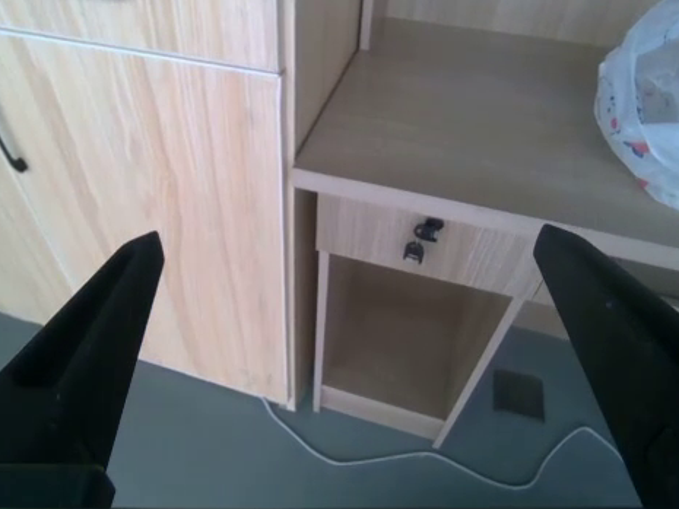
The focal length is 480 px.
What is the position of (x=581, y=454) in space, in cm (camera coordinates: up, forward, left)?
(-43.8, 106.8, -52.5)

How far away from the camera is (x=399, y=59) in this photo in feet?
2.47

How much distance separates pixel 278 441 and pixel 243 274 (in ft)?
1.61

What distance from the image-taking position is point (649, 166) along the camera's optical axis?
0.55m

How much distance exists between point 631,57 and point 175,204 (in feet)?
1.90

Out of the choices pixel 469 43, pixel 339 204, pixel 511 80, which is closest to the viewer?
pixel 339 204

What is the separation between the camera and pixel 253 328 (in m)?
0.83

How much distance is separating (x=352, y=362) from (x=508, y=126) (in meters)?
0.60

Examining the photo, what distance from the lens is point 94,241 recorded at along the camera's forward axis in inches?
30.21

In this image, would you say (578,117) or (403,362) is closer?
(578,117)

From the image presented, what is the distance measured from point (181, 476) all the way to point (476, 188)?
844 mm

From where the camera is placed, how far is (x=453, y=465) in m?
1.03

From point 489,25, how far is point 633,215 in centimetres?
44.4

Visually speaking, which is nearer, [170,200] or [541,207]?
[541,207]

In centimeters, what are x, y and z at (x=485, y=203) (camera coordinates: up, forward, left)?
(5.5, 54.3, -15.9)

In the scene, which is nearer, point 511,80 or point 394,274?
point 511,80

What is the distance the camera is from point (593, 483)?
1.03 m

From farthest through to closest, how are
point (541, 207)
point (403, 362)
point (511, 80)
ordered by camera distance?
point (403, 362)
point (511, 80)
point (541, 207)

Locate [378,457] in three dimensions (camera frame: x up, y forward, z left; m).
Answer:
(-0.444, 1.033, -0.083)

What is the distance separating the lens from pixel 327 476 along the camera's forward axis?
1.00 metres

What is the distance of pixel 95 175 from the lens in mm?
654

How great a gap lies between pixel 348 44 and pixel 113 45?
33.4 centimetres

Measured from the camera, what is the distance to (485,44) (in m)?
0.80
